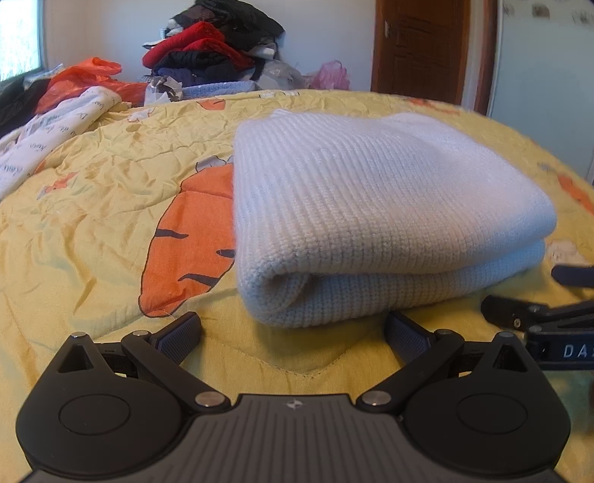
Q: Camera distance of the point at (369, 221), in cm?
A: 12.2
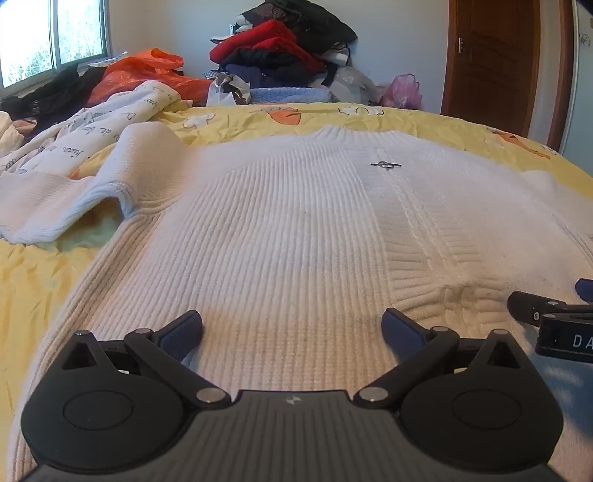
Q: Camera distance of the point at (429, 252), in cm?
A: 18.3
